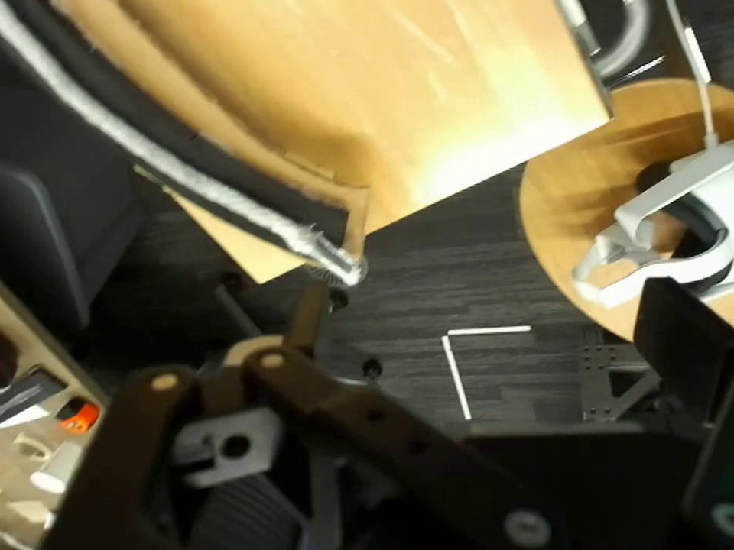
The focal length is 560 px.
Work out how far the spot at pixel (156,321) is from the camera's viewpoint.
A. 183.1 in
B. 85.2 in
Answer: B
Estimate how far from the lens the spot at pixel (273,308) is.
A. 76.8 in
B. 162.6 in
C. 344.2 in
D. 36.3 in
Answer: A
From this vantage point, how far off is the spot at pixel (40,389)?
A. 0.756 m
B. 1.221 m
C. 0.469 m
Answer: B
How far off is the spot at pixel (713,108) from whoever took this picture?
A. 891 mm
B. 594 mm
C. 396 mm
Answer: B
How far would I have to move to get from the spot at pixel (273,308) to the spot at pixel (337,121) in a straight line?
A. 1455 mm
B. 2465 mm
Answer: A
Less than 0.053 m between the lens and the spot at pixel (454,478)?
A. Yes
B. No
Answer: B
